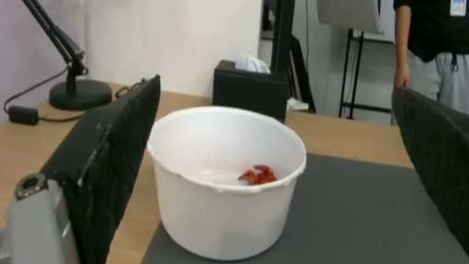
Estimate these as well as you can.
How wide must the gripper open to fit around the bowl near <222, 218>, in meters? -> 0.186 meters
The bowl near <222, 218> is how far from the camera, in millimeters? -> 366 millimeters
